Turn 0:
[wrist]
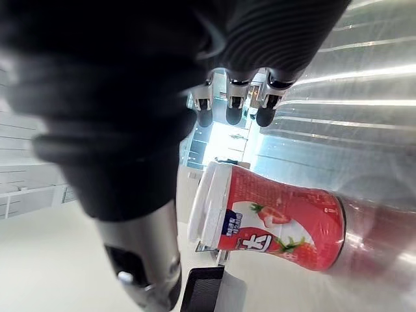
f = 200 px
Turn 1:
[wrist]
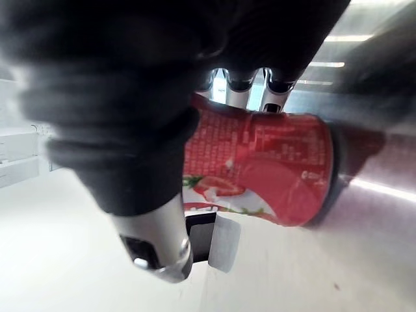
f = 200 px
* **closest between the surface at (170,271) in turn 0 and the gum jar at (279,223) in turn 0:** surface at (170,271) in turn 0
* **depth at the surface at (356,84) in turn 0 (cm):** 16.3
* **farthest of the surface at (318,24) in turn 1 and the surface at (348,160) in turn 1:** surface at (348,160) in turn 1
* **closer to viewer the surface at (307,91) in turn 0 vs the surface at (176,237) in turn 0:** surface at (176,237) in turn 0
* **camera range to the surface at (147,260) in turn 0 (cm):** 7.0
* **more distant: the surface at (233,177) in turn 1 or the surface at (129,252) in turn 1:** surface at (233,177) in turn 1
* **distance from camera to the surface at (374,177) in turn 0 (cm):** 12.8
